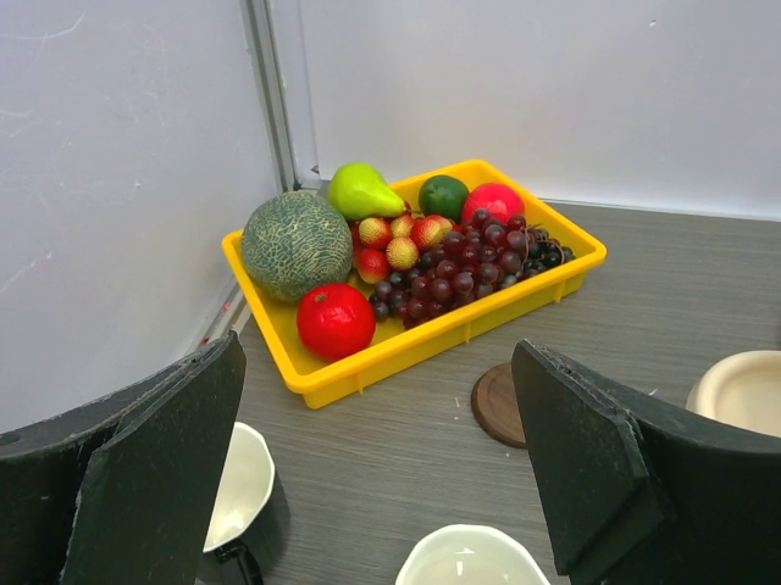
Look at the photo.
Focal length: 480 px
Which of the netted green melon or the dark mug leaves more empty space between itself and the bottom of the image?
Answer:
the netted green melon
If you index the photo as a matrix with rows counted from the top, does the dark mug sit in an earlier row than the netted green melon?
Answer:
no
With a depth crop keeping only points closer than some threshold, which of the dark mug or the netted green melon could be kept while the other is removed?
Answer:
the dark mug
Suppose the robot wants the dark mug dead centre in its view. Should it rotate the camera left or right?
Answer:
left
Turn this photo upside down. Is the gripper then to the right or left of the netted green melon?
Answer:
left
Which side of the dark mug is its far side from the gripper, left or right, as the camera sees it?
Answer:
left
